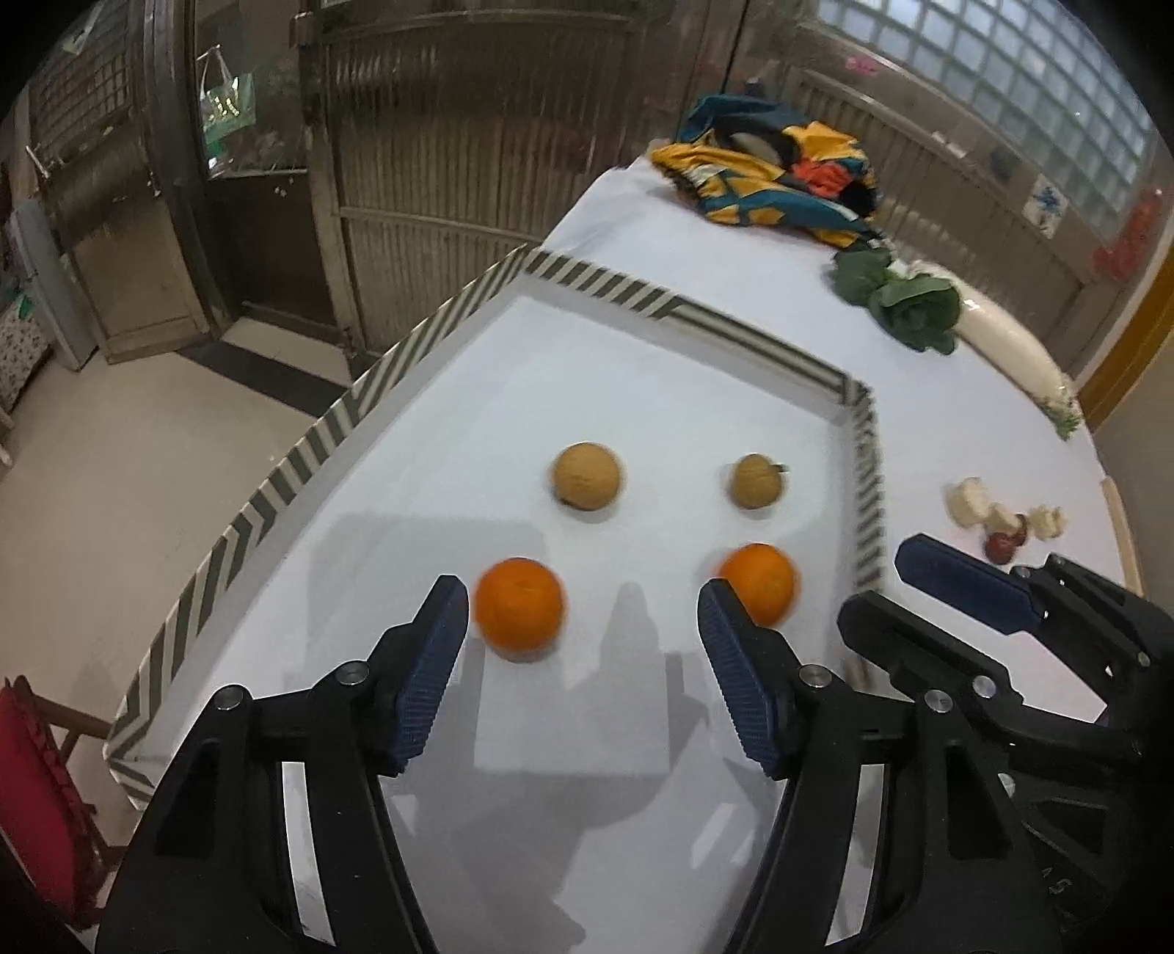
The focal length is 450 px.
Query: Is the width of the larger tan fruit at pixel 586,475 above 5 centimetres?
Options: Yes | No
Result: No
Query: At what distance from the camera does the smaller tan fruit at pixel 756,480 appear?
Options: 18.6 centimetres | 36.4 centimetres
Result: 18.6 centimetres
Query: For the log: distance between the white tray at pixel 411,345 and the larger tan fruit at pixel 586,475?
Options: 2.3 centimetres | 10.0 centimetres | 4.8 centimetres
Result: 10.0 centimetres
